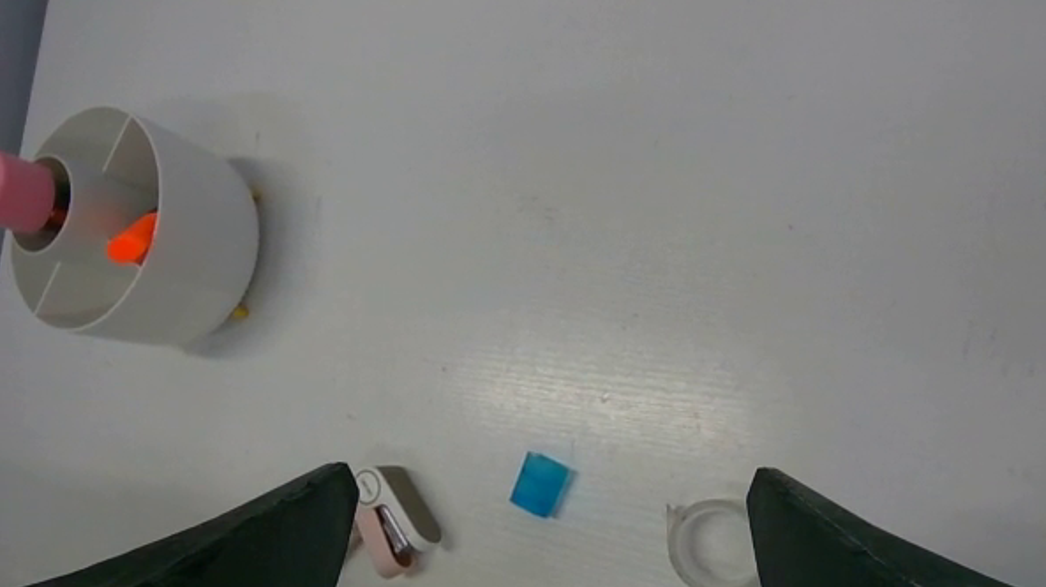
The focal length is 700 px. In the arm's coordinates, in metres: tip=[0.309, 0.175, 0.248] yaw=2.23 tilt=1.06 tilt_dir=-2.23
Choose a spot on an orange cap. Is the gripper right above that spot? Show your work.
Orange cap: at (129, 249)
Where the gripper would land: (747, 487)
Error right in the picture ≈ -0.330 m
Error up in the picture ≈ 0.138 m
Picture right, in the arm's axes = (cos(yaw), sin(yaw)) = (cos(2.23), sin(2.23)) = (-0.612, 0.790)
Picture up, in the arm's axes = (-sin(yaw), cos(yaw)) = (-0.790, -0.612)
Move = error right × picture right + error up × picture up = -0.330 × (-0.612, 0.790) + 0.138 × (-0.790, -0.612) = (0.093, -0.345) m
Target = tip + move = (0.309, 0.175) + (0.093, -0.345) = (0.402, -0.170) m
Distance to move = √(0.093² + (-0.345)²) = 0.357 m
Lined up (within 0.02 m)? 0.357 ≥ 0.02, so no
